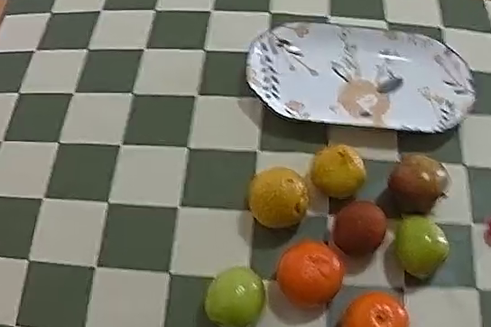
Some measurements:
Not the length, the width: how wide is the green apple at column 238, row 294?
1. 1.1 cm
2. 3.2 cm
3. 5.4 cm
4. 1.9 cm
3. 5.4 cm
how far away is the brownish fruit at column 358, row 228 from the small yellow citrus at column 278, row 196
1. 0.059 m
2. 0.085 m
2. 0.085 m
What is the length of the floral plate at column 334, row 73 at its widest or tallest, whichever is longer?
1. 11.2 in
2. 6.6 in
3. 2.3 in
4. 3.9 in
1. 11.2 in
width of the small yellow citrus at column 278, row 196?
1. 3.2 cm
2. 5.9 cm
2. 5.9 cm
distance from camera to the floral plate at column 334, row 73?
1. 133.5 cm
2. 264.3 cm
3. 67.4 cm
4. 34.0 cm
3. 67.4 cm
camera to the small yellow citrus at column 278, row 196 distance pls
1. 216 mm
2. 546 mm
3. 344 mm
2. 546 mm
